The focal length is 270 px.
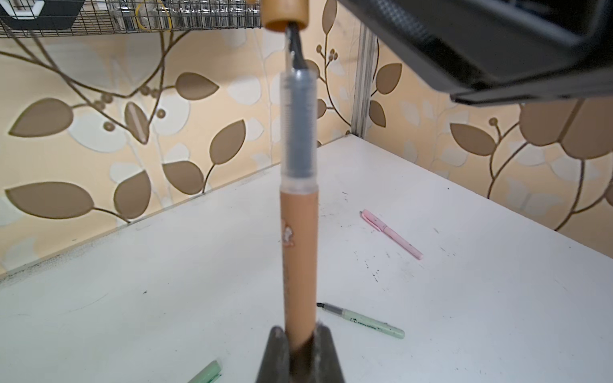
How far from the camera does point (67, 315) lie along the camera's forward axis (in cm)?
38.5

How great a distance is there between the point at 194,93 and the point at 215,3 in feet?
0.730

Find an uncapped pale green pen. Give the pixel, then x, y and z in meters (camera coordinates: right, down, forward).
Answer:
(361, 321), at (0.076, 0.167, 0.373)

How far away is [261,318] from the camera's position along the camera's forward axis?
380 mm

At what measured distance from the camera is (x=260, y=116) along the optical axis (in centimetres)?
65.3

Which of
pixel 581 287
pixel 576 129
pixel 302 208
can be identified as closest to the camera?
pixel 302 208

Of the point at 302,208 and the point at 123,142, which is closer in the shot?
the point at 302,208

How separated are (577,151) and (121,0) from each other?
742 mm

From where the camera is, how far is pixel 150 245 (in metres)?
0.491

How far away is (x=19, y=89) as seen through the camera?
15.10 inches

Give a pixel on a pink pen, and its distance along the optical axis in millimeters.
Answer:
[390, 234], 499 millimeters

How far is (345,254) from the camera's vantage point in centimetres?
46.8

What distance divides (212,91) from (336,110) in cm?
38.1

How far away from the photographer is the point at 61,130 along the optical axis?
433 millimetres

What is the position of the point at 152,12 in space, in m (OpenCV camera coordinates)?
(-0.183, -0.199, 0.313)

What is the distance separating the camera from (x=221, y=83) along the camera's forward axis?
0.562 m

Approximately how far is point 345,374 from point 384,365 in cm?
5.0

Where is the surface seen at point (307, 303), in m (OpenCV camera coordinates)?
(0.000, 0.032, 0.082)

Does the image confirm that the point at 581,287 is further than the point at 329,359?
Yes
